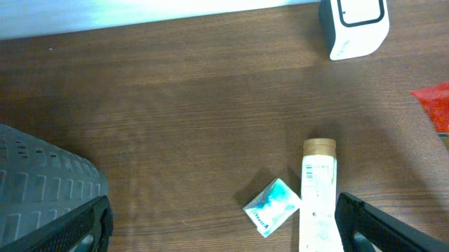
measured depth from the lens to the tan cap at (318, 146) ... 351 mm
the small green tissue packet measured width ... 72 mm
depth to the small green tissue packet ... 334 mm
